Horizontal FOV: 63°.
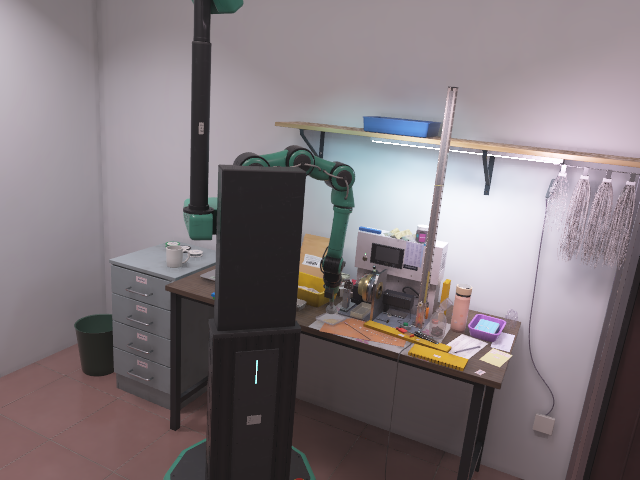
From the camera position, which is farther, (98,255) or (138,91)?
(98,255)

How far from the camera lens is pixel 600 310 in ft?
6.903

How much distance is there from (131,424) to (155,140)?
151.9cm

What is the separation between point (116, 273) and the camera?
103.59 inches

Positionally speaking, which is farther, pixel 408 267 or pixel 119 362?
pixel 119 362

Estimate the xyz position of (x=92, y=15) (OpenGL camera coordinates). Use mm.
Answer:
(-1278, 1262, -2939)

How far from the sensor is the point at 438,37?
85.24 inches

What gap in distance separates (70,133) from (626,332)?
2.930 meters

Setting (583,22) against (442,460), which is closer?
(583,22)

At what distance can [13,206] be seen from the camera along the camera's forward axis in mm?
2734

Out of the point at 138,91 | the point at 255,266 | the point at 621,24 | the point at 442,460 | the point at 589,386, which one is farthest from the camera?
the point at 138,91

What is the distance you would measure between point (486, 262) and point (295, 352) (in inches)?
40.65

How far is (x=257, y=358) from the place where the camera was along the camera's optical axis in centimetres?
163.1

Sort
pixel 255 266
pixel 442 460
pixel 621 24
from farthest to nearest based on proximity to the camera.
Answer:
1. pixel 442 460
2. pixel 621 24
3. pixel 255 266

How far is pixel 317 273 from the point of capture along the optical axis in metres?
2.456

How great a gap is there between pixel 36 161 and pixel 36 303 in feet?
2.634

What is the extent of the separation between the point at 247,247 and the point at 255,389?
46.9cm

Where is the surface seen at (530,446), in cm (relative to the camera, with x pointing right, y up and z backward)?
(94.6, -92.8, -235.0)

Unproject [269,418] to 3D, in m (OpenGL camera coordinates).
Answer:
(-0.165, -0.583, -1.707)

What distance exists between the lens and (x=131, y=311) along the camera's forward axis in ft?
8.660

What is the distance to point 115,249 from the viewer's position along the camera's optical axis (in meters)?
3.289

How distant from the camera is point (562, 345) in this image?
2.198 meters

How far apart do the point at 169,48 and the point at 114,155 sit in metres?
0.750
